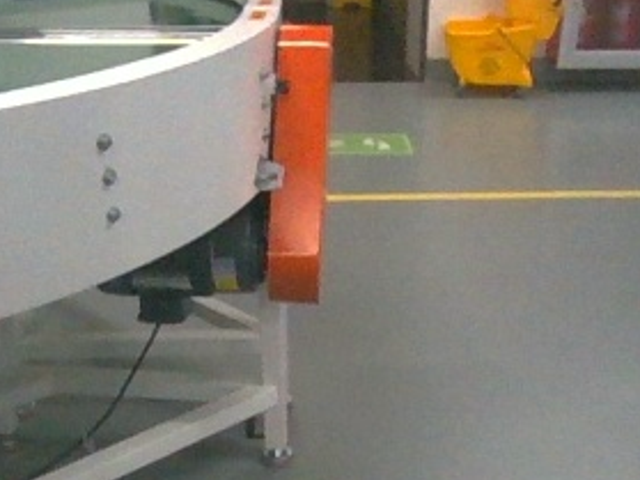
How far is the spot at pixel (56, 189) away from the spot at pixel (127, 113)? In millimetres, please. A rough figure will do. Write numbers in words.

one hundred thirty-two millimetres

Now find how far the spot at pixel (81, 191) is from the spot at pixel (255, 136). In millimetres, please. A rough figure will do. Write numbers in words.

three hundred eighty-three millimetres

Which is nearer to us in this shot, the spot at pixel (255, 136) or the spot at pixel (127, 113)?

the spot at pixel (127, 113)

Can you see whether the spot at pixel (81, 191) or the spot at pixel (271, 421) is farther from the camera?

the spot at pixel (271, 421)

How far is the spot at pixel (271, 421) from the spot at pixel (258, 143)? In millimetres, please. A rough figure will do. Write numbers in words.

five hundred ninety-four millimetres

Depth to the spot at pixel (141, 81), please. In millimetres, please. A rough figure will do. Write numbers in words.

one thousand one hundred fifty-seven millimetres

How far back from the lens is the spot at pixel (56, 189)? In millimetres, please. A rough figure will do. Write numbers in words.

one thousand eighty-two millimetres

